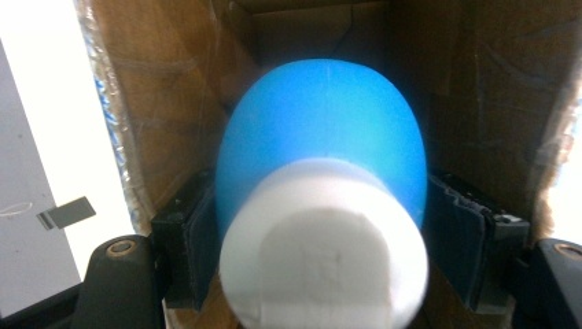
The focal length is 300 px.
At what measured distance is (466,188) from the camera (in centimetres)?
7.8

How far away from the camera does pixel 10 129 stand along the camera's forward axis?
26.8 centimetres

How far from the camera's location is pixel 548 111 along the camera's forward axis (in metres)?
0.06

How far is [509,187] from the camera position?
6.6 cm

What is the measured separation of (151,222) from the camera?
65 mm

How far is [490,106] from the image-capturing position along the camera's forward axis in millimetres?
85

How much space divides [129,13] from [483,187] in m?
0.10

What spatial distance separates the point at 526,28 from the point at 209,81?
101 millimetres

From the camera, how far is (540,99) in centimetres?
6.7

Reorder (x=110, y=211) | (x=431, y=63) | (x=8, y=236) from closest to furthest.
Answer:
(x=431, y=63), (x=110, y=211), (x=8, y=236)

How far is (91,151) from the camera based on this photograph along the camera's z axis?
0.872 feet

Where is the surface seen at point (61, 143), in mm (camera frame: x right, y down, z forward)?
(-208, -20, 267)

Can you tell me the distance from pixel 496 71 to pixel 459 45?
26mm

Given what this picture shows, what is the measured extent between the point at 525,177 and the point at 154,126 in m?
0.10

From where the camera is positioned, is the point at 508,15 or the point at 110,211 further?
the point at 110,211

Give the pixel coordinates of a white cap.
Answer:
(323,247)

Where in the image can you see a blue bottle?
[323,129]

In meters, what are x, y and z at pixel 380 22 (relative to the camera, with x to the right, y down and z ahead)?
(0.061, -0.097, 0.201)

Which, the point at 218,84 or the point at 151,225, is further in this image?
the point at 218,84
